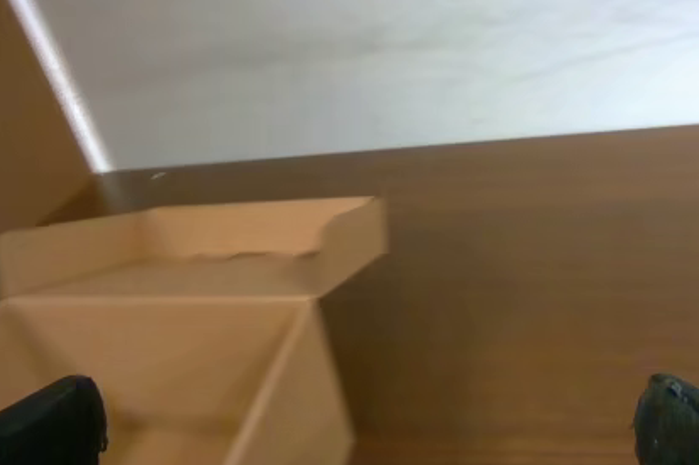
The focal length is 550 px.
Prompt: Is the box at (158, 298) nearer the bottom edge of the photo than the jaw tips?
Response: No.

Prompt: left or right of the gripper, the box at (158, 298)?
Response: Relative to the gripper, the box at (158, 298) is on the left.

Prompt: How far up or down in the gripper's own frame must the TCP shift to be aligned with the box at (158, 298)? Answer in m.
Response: For the arm to point straight at the box at (158, 298), its up/down shift in the tool frame is 0.099 m down.

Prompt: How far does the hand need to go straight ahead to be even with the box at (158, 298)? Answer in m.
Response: The gripper's remaining advance to be level with the box at (158, 298) is 0.168 m.

